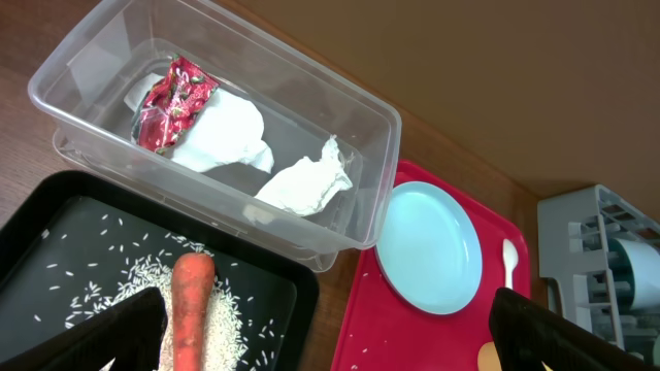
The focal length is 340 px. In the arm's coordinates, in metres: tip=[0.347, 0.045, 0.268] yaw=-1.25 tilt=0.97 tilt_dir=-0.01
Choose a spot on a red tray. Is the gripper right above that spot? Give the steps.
Red tray: pixel (395, 338)
Spot straight below the gripper: (208, 330)
Gap right in the picture ≈ 0.219 m
Gap up in the picture ≈ -0.005 m
Picture right, in the arm's axes = (cos(yaw), sin(yaw)) = (cos(-1.25), sin(-1.25)) = (0.315, -0.949)
Picture up, in the arm's axes = (-sin(yaw), cos(yaw)) = (0.949, 0.315)
Move = gap right * picture right + gap up * picture up = 0.219 * (0.315, -0.949) + (-0.005) * (0.949, 0.315) = (0.064, -0.209) m
New position = tip + move = (0.347, 0.045) + (0.064, -0.209) = (0.411, -0.164) m
Length of the move = sqrt(0.064^2 + (-0.209)^2) = 0.219 m
Lined up (within 0.02 m)? 0.219 >= 0.02, so no
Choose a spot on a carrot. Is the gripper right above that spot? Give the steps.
Carrot: pixel (193, 273)
Spot straight below the gripper: (208, 330)
Gap right in the picture ≈ -0.025 m
Gap up in the picture ≈ 0.046 m
Picture right, in the arm's axes = (cos(yaw), sin(yaw)) = (cos(-1.25), sin(-1.25)) = (0.315, -0.949)
Picture up, in the arm's axes = (-sin(yaw), cos(yaw)) = (0.949, 0.315)
Move = gap right * picture right + gap up * picture up = -0.025 * (0.315, -0.949) + 0.046 * (0.949, 0.315) = (0.036, 0.038) m
New position = tip + move = (0.347, 0.045) + (0.036, 0.038) = (0.383, 0.083) m
Length of the move = sqrt(0.036^2 + 0.038^2) = 0.052 m
Lined up (within 0.02 m)? 0.052 >= 0.02, so no
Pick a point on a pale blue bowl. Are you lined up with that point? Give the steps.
Pale blue bowl: pixel (427, 247)
Spot straight below the gripper: (208, 330)
Gap right in the picture ≈ 0.283 m
Gap up in the picture ≈ 0.115 m
Picture right, in the arm's axes = (cos(yaw), sin(yaw)) = (cos(-1.25), sin(-1.25)) = (0.315, -0.949)
Picture up, in the arm's axes = (-sin(yaw), cos(yaw)) = (0.949, 0.315)
Move = gap right * picture right + gap up * picture up = 0.283 * (0.315, -0.949) + 0.115 * (0.949, 0.315) = (0.198, -0.232) m
New position = tip + move = (0.347, 0.045) + (0.198, -0.232) = (0.545, -0.187) m
Length of the move = sqrt(0.198^2 + (-0.232)^2) = 0.305 m
Lined up (within 0.02 m)? 0.305 >= 0.02, so no
